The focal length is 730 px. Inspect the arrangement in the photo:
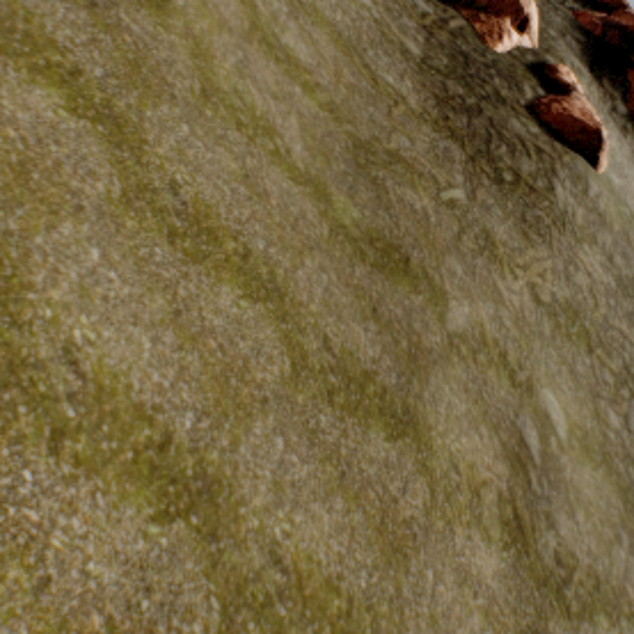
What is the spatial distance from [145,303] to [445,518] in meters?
5.59

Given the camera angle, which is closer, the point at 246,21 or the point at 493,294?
the point at 246,21

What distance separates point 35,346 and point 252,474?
2.84 metres

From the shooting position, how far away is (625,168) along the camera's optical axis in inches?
1002

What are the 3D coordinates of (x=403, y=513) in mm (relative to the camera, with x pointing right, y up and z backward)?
(1256, -2580, -10417)

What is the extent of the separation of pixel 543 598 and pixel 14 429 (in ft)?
30.3

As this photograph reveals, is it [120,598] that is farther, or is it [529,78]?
[529,78]

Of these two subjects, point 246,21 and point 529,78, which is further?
point 529,78

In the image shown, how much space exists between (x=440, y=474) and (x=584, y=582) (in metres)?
4.18

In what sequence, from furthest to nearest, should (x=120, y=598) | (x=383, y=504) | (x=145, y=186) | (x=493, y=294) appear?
1. (x=493, y=294)
2. (x=383, y=504)
3. (x=145, y=186)
4. (x=120, y=598)

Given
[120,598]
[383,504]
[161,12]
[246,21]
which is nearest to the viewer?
[120,598]

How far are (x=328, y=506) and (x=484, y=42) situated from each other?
18984 millimetres

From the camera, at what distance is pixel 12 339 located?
6549mm

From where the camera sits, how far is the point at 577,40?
28284 mm

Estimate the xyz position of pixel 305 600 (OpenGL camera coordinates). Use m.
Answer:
(-0.02, -2.88, -8.44)

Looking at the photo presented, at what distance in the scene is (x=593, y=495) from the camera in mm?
14989

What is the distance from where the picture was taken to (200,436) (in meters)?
8.11

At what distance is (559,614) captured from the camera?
40.7 ft

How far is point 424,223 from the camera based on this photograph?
14.8 metres

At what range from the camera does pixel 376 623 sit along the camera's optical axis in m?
9.19

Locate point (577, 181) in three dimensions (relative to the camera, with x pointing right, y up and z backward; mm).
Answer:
(7831, 4022, -20699)

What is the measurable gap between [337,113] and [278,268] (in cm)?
575

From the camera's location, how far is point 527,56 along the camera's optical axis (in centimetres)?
2439
